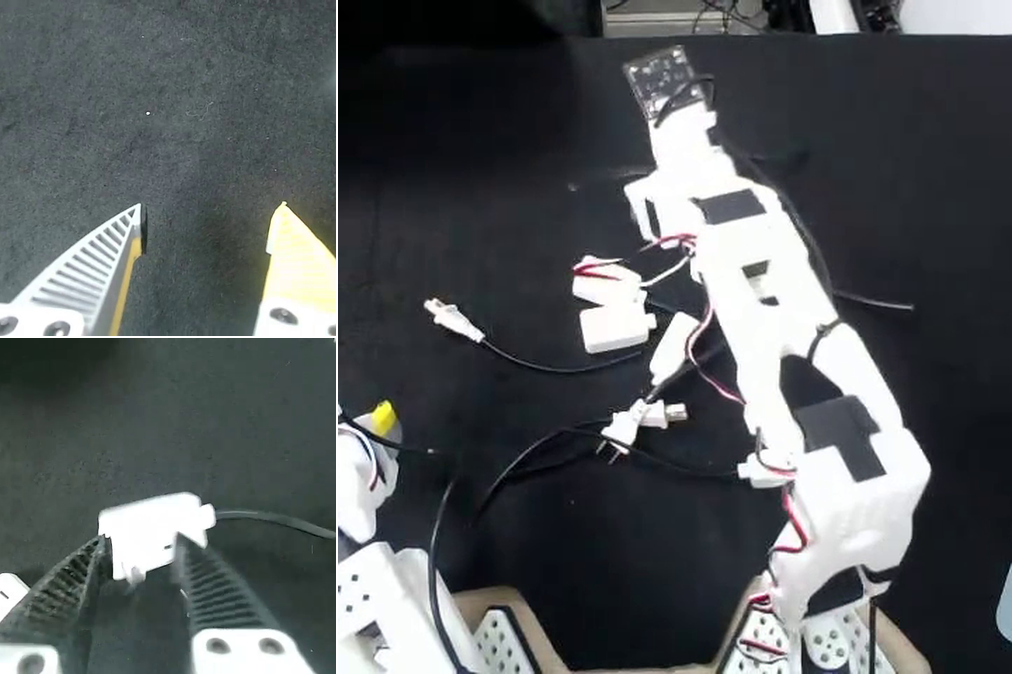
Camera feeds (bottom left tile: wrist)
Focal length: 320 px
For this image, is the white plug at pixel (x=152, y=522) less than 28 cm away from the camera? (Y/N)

Y

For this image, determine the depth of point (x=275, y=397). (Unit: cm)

Around 23.6 cm.

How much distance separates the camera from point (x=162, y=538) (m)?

Point (x=162, y=538) sits about 0.133 m away.

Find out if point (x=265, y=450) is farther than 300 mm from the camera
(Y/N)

N

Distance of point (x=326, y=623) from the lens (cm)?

The depth is 20.3 cm.

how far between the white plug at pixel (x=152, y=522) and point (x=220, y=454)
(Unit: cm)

About 10.4 cm, straight-line.

